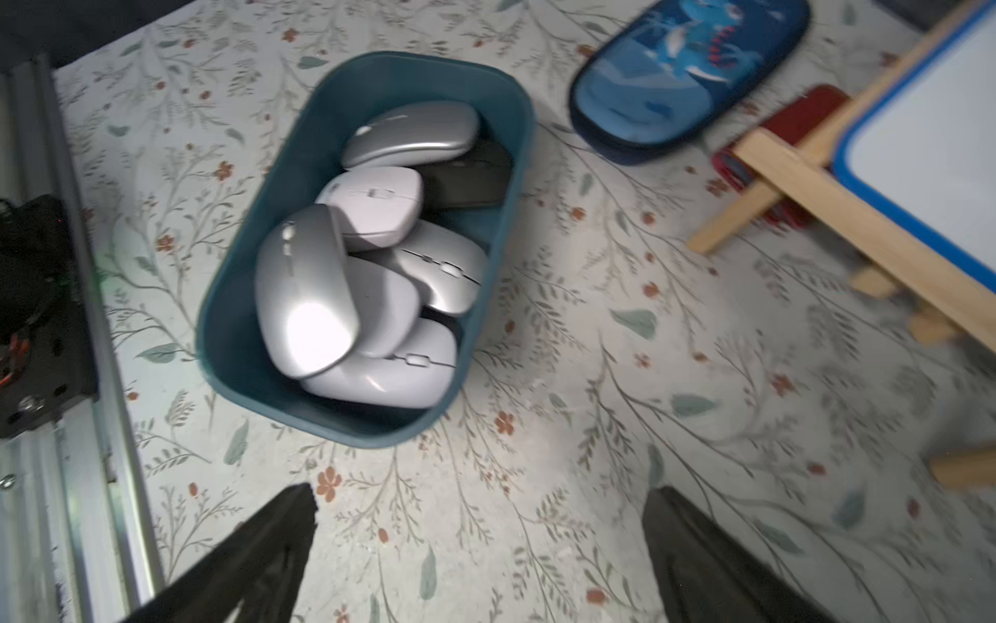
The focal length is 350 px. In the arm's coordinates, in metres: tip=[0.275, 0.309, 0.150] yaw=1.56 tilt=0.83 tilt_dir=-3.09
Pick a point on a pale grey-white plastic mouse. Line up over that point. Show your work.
Pale grey-white plastic mouse: pixel (437, 258)
Going straight down, the gripper lands at: (500, 473)
Offset right in the image ≈ -0.041 m
Offset up in the image ≈ 0.130 m
Image right, in the arm's axes = (cos(yaw), sin(yaw)) = (cos(1.56), sin(1.56)) = (0.011, 1.000)
Image up, in the arm's axes = (-sin(yaw), cos(yaw)) = (-1.000, 0.011)
Move = offset right × image right + offset up × image up = -0.041 × (0.011, 1.000) + 0.130 × (-1.000, 0.011) = (-0.130, -0.040) m
Target = tip + move = (0.275, 0.309) + (-0.130, -0.040) = (0.145, 0.269) m
Length of the move = √((-0.130)² + (-0.040)²) = 0.136 m
Already lined up (within 0.02 m)? 0.136 ≥ 0.02, so no
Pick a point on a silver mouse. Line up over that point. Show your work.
Silver mouse: pixel (309, 319)
Going straight down, the gripper lands at: (500, 473)
Offset right in the image ≈ -0.105 m
Offset up in the image ≈ 0.076 m
Image right, in the arm's axes = (cos(yaw), sin(yaw)) = (cos(1.56), sin(1.56)) = (0.011, 1.000)
Image up, in the arm's axes = (-sin(yaw), cos(yaw)) = (-1.000, 0.011)
Move = offset right × image right + offset up × image up = -0.105 × (0.011, 1.000) + 0.076 × (-1.000, 0.011) = (-0.077, -0.104) m
Target = tip + move = (0.275, 0.309) + (-0.077, -0.104) = (0.198, 0.205) m
Length of the move = √((-0.077)² + (-0.104)²) = 0.129 m
Already lined up (within 0.02 m)? 0.129 ≥ 0.02, so no
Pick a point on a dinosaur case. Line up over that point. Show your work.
Dinosaur case: pixel (696, 50)
Going straight down, the gripper lands at: (500, 473)
Offset right in the image ≈ 0.154 m
Offset up in the image ≈ 0.280 m
Image right, in the arm's axes = (cos(yaw), sin(yaw)) = (cos(1.56), sin(1.56)) = (0.011, 1.000)
Image up, in the arm's axes = (-sin(yaw), cos(yaw)) = (-1.000, 0.011)
Move = offset right × image right + offset up × image up = 0.154 × (0.011, 1.000) + 0.280 × (-1.000, 0.011) = (-0.278, 0.157) m
Target = tip + move = (0.275, 0.309) + (-0.278, 0.157) = (-0.003, 0.466) m
Length of the move = √((-0.278)² + 0.157²) = 0.319 m
Already lined up (within 0.02 m)? 0.319 ≥ 0.02, so no
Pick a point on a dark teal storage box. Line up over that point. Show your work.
Dark teal storage box: pixel (378, 81)
Going straight down, the gripper lands at: (500, 473)
Offset right in the image ≈ -0.090 m
Offset up in the image ≈ 0.260 m
Image right, in the arm's axes = (cos(yaw), sin(yaw)) = (cos(1.56), sin(1.56)) = (0.011, 1.000)
Image up, in the arm's axes = (-sin(yaw), cos(yaw)) = (-1.000, 0.011)
Move = offset right × image right + offset up × image up = -0.090 × (0.011, 1.000) + 0.260 × (-1.000, 0.011) = (-0.261, -0.087) m
Target = tip + move = (0.275, 0.309) + (-0.261, -0.087) = (0.014, 0.222) m
Length of the move = √((-0.261)² + (-0.087)²) = 0.275 m
Already lined up (within 0.02 m)? 0.275 ≥ 0.02, so no
